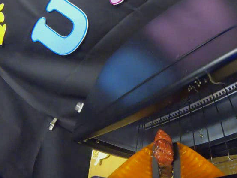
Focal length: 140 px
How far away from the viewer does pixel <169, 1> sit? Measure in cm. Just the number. 40.4
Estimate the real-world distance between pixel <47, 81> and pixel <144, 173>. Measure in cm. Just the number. 83.8
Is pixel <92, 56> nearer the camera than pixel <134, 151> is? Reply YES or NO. NO.
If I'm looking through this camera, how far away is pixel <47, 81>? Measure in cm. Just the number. 77.4
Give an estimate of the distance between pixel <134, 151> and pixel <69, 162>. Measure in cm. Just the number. 81.6
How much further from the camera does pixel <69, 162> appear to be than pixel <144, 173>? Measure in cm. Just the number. 72.5
